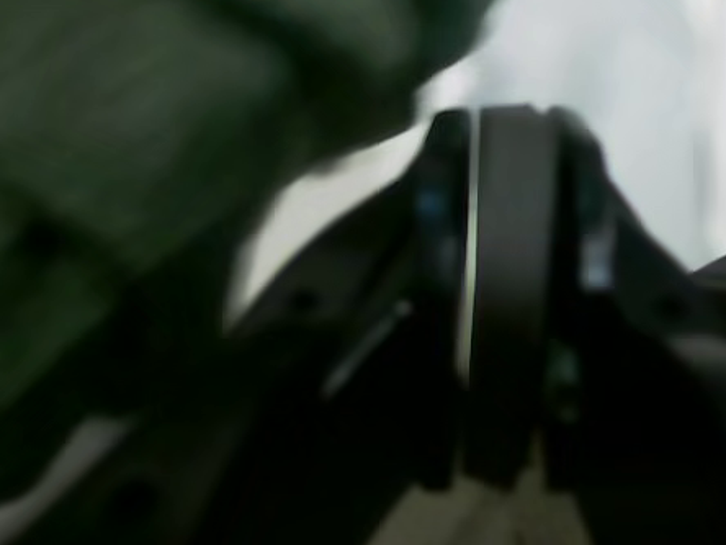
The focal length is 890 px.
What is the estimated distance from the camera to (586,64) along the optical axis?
0.24 m

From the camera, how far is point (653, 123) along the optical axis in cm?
25.5

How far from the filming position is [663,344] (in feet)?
0.25

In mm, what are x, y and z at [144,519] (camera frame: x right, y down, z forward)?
(-15, 17, 66)

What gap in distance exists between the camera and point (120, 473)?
0.230 feet

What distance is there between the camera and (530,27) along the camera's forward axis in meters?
0.22

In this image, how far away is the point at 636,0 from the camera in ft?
0.81

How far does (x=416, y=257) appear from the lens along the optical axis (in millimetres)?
94

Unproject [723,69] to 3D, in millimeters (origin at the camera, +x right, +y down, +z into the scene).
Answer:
(119, -67, 275)

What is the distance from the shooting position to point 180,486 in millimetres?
69

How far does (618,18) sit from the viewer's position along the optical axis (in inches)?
9.52
